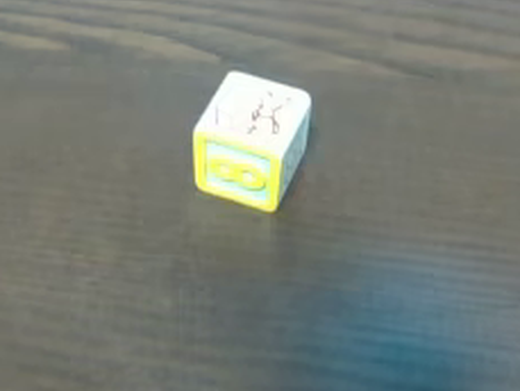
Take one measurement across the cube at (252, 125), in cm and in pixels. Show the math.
True span ≈ 4.1 cm
Opposite edges: (232, 198), (266, 80)
Span in the image = √((266 - 232)² + (198 - 80)²) = 123 px
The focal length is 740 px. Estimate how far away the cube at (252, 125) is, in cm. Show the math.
Depth = focal length × true span / span in the image = 740 × 4.1 / 123 = 24.7 cm
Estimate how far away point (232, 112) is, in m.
0.239
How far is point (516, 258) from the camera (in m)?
0.243
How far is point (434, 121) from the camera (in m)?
0.278
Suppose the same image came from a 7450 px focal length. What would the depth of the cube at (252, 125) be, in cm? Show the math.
Depth = focal length × true span / span in the image = 7450 × 4.1 / 123 = 248.3 cm
